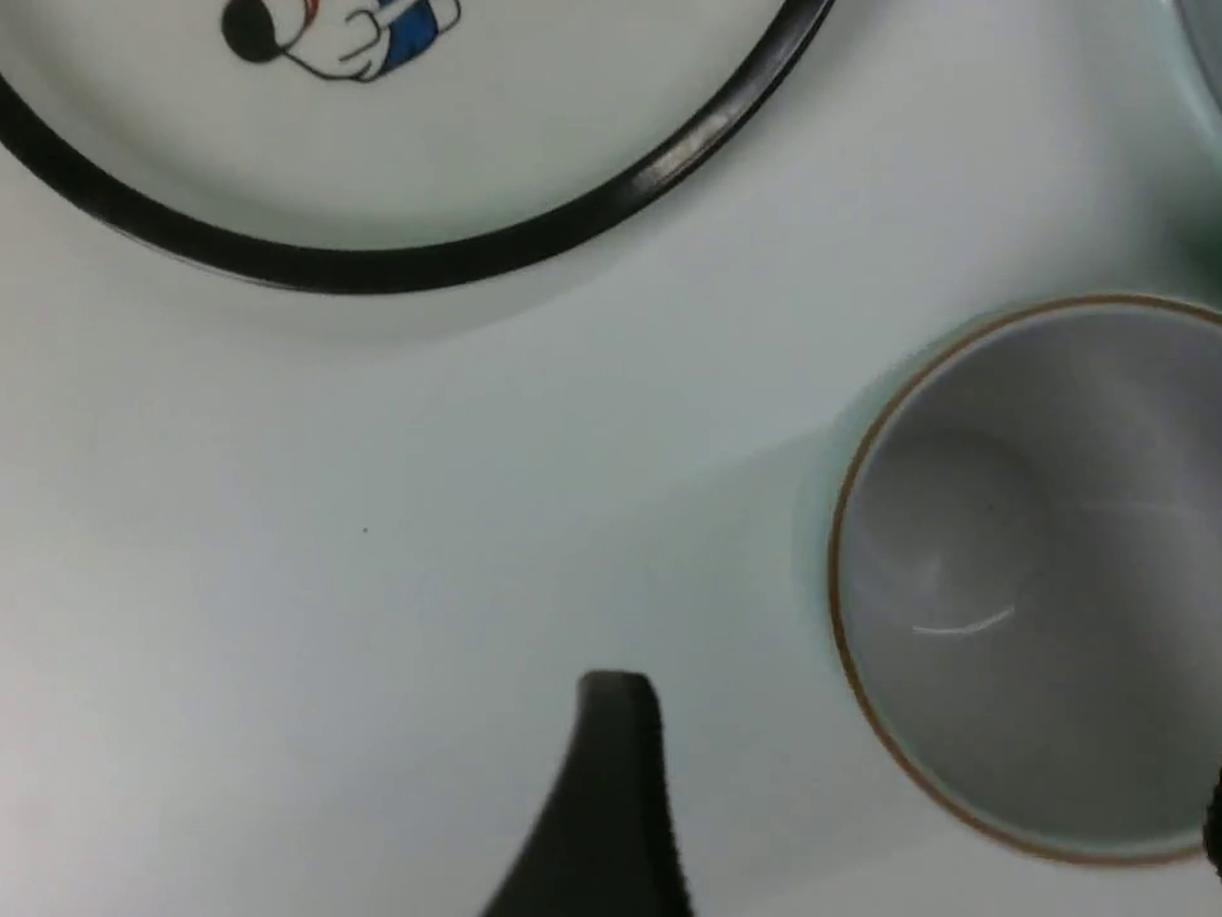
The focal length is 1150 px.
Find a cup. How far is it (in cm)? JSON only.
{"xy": [1073, 564], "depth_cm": 21.1}
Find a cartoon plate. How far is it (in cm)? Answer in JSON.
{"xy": [337, 144], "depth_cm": 22.1}
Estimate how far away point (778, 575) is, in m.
0.223
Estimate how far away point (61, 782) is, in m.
0.232
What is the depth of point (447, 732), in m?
0.227
